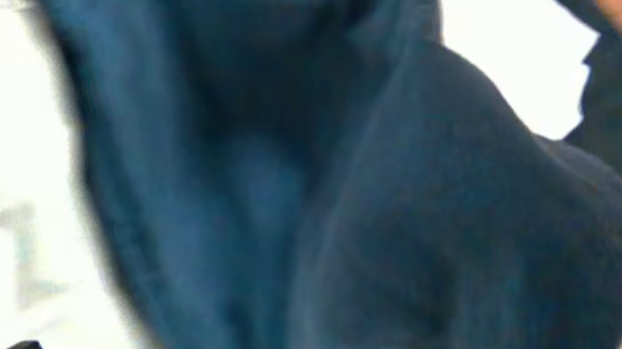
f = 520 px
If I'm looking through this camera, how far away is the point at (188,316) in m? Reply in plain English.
Seen from the camera, the point at (188,316) lies at a depth of 0.21 m.
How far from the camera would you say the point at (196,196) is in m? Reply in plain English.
The point at (196,196) appears at a camera distance of 0.21 m.
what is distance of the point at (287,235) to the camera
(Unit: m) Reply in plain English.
The z-distance from the camera to the point at (287,235) is 0.21 m.
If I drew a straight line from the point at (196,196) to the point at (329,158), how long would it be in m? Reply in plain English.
Between the point at (196,196) and the point at (329,158), the distance is 0.06 m.
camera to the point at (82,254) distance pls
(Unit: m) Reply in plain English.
The camera sees the point at (82,254) at a depth of 0.23 m.
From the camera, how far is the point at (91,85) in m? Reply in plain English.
From the lens, the point at (91,85) is about 0.23 m away.
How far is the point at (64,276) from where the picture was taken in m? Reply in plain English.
The point at (64,276) sits 0.23 m from the camera.
